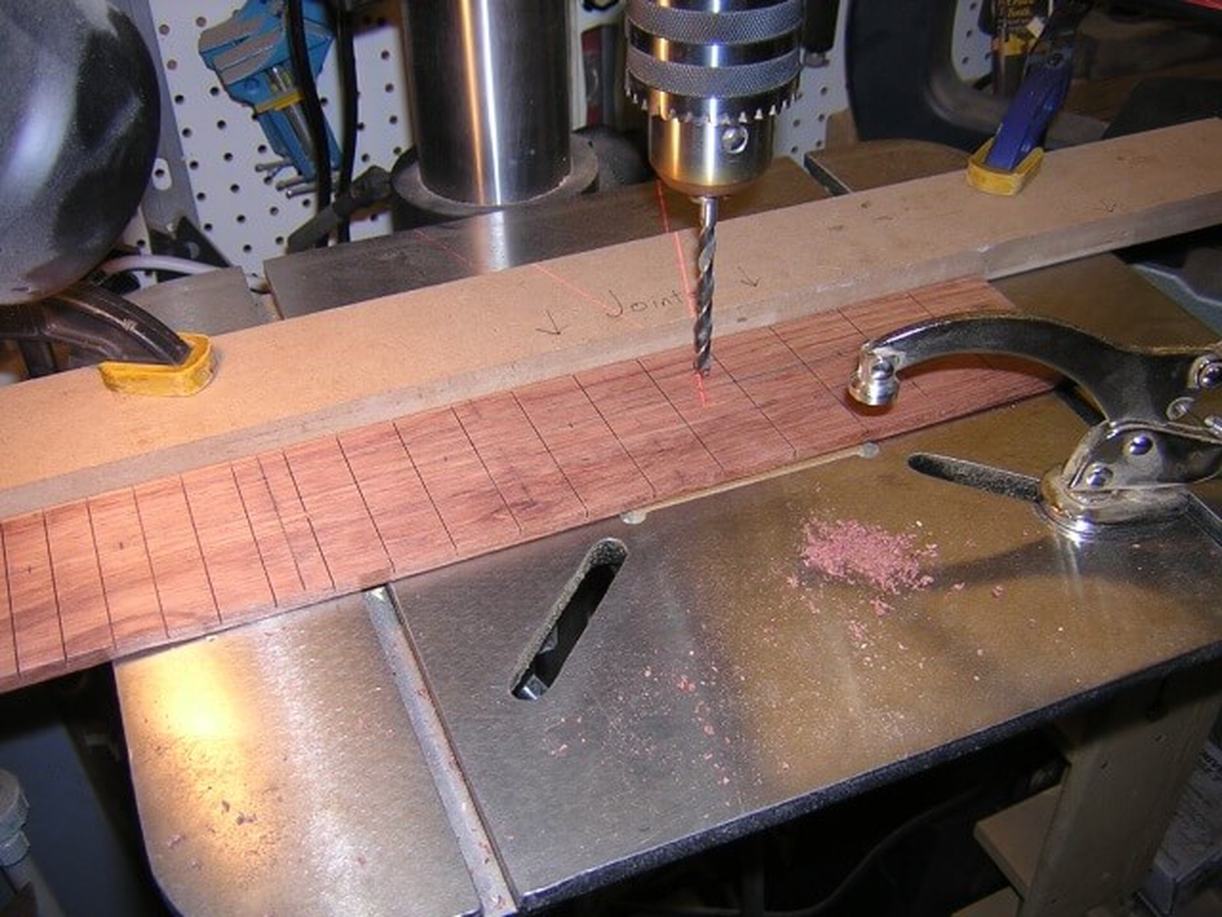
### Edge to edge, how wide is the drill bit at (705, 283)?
To grasp the drill bit at (705, 283), the gripper must open about 0.8 cm.

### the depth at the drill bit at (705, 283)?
The drill bit at (705, 283) appears at a camera distance of 75.0 cm.

